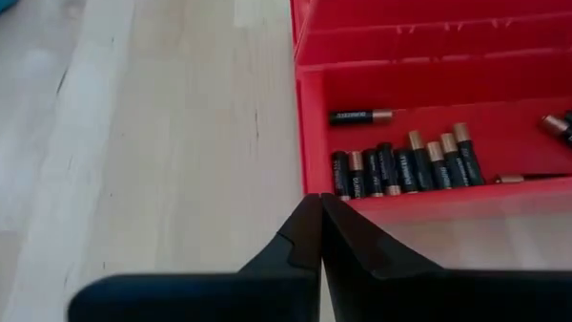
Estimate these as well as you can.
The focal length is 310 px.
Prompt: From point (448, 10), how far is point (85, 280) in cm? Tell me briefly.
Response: Somewhere around 26.6cm.

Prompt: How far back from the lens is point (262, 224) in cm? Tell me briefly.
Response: Point (262, 224) sits about 20.5cm away.

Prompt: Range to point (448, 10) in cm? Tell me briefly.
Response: Maybe 15.3cm.

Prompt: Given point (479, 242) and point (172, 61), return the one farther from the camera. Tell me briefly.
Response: Point (172, 61), by depth.

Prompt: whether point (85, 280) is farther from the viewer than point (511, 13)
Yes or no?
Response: yes

